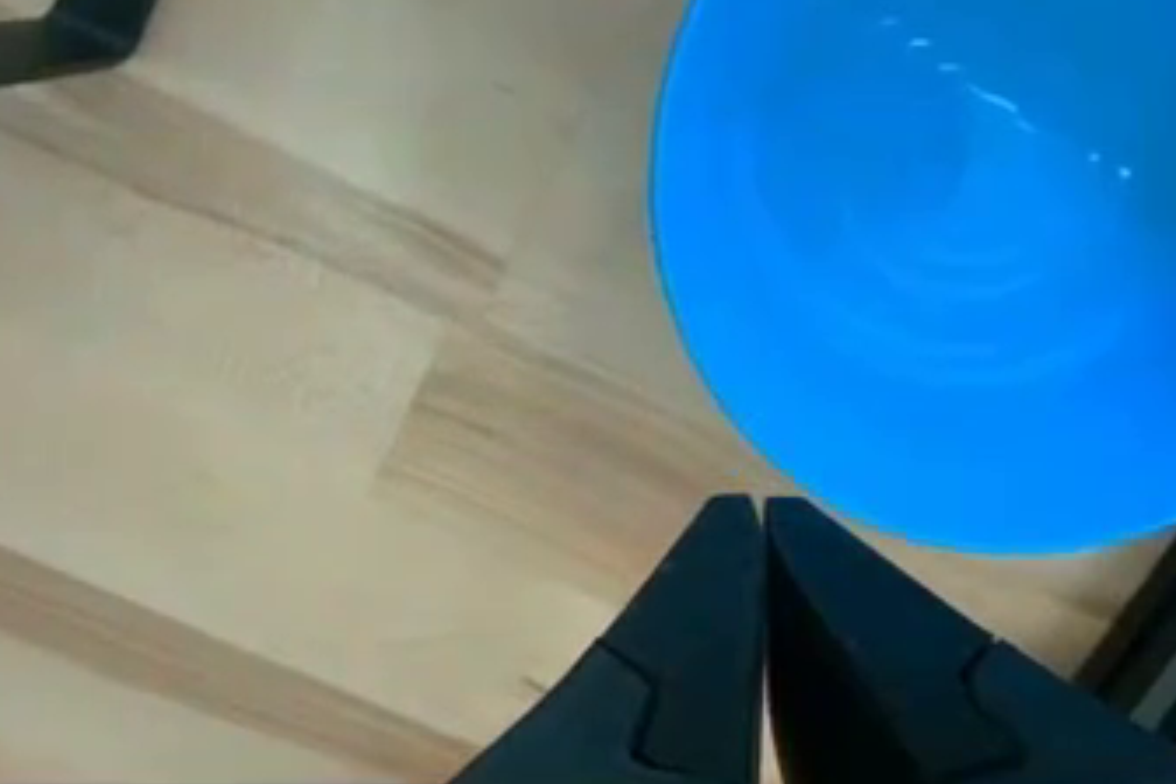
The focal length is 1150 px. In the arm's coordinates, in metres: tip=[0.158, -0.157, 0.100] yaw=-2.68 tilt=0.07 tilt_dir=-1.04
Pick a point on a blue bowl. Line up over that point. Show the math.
Blue bowl: pixel (1069, 96)
Going straight down, the gripper lands at: (743, 322)
Gap right in the image ≈ 0.059 m
Gap up in the image ≈ 0.036 m
Image right, in the arm's axes = (cos(yaw), sin(yaw)) = (cos(-2.68), sin(-2.68)) = (-0.895, -0.445)
Image up, in the arm's axes = (-sin(yaw), cos(yaw)) = (0.445, -0.895)
Move = gap right * image right + gap up * image up = 0.059 * (-0.895, -0.445) + 0.036 * (0.445, -0.895) = (-0.037, -0.058) m
New position = tip + move = (0.158, -0.157) + (-0.037, -0.058) = (0.121, -0.215) m
Distance to move = sqrt((-0.037)^2 + (-0.058)^2) = 0.069 m
Lined up before the move (within 0.02 m)? 0.069 >= 0.02, so no
